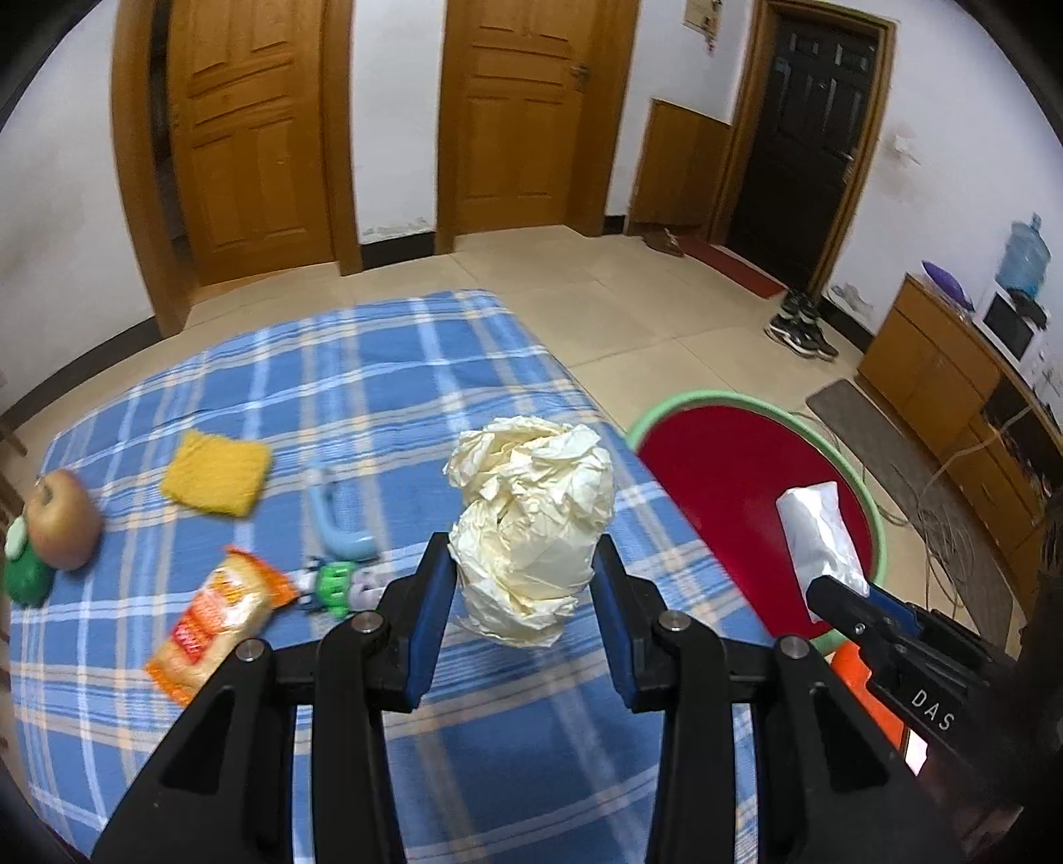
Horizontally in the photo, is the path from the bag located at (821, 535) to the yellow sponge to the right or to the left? Left
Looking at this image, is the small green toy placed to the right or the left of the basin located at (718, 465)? Left
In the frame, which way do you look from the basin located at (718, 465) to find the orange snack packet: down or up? Down
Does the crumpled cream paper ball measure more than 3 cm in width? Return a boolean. True
